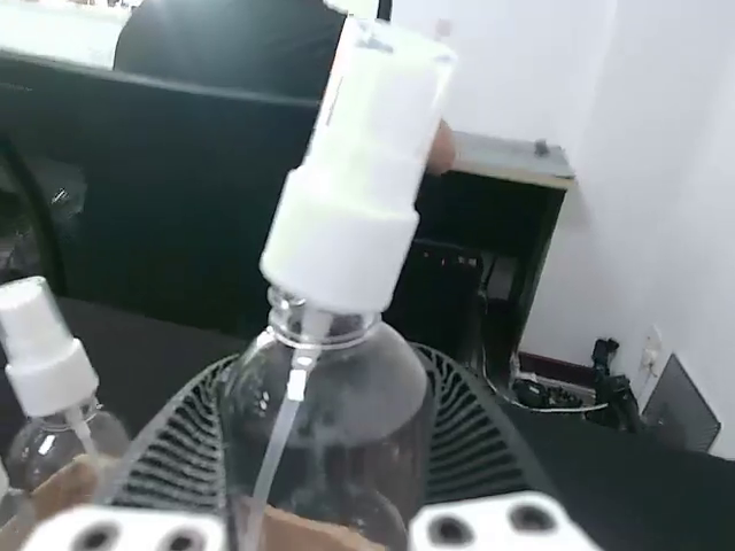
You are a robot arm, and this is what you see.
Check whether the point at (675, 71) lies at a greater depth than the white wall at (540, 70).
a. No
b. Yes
a
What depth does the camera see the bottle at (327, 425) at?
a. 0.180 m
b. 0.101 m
b
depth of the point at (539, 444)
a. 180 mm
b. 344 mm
b
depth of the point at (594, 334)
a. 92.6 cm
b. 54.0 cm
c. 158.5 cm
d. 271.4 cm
c
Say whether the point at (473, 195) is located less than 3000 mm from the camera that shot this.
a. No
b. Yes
b
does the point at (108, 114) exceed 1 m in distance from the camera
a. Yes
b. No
b
